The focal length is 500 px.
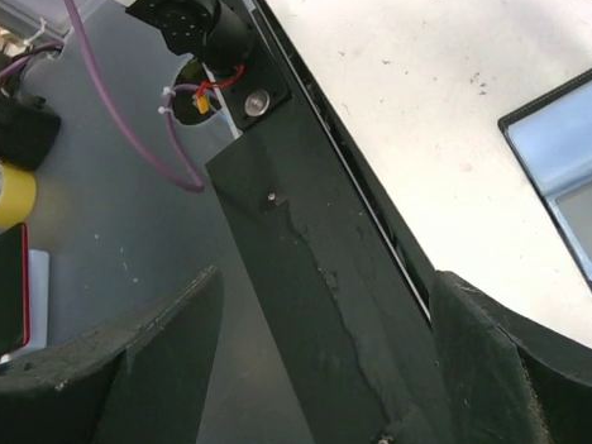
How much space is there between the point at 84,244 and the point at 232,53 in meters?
0.30

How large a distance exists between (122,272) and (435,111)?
0.39 m

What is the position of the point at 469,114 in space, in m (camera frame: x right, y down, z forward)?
(0.147, -0.091, 0.408)

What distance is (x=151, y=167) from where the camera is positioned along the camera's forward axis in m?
0.60

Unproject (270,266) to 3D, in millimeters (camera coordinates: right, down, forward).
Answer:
(-24, 42, 478)

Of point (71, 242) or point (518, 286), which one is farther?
point (71, 242)

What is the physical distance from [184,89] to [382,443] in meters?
0.44

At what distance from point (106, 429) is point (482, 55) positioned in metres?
0.42

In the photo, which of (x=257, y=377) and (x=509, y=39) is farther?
(x=257, y=377)

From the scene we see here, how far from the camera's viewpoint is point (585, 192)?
342mm

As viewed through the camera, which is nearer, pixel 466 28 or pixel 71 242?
pixel 466 28

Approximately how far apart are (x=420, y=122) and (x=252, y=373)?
0.896ft

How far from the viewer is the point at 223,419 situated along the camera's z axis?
46.7 cm

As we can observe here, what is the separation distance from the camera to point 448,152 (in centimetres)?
41.1

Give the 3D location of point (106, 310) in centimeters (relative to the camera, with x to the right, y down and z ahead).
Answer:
(-21.3, 10.0, 58.1)

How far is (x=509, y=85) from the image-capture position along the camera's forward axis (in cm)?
39.6

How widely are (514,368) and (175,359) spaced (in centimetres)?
6.8

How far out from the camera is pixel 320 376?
0.42 m

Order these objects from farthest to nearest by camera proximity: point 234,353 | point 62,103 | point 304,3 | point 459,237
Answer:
point 62,103 > point 304,3 > point 234,353 > point 459,237

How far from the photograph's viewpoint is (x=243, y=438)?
451 millimetres

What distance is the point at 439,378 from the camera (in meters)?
0.37

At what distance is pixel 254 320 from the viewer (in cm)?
47.3

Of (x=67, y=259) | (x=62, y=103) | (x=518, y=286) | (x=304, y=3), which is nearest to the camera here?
(x=518, y=286)
